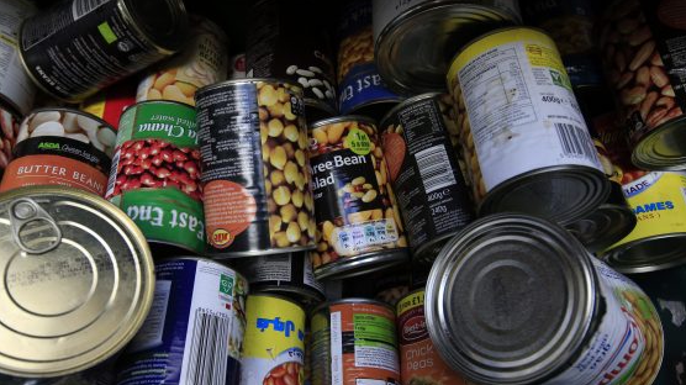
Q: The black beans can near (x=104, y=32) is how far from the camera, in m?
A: It's about 0.640 meters away.
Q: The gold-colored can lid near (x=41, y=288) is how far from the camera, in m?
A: It's about 0.508 meters away.
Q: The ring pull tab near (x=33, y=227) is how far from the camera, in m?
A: It's about 0.519 meters away.
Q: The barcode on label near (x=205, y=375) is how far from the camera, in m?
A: It's about 0.529 meters away.
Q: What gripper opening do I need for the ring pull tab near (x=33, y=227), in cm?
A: Probably around 2.2 centimeters.
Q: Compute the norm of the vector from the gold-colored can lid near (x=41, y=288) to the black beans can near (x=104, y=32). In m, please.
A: Just about 0.198 meters.
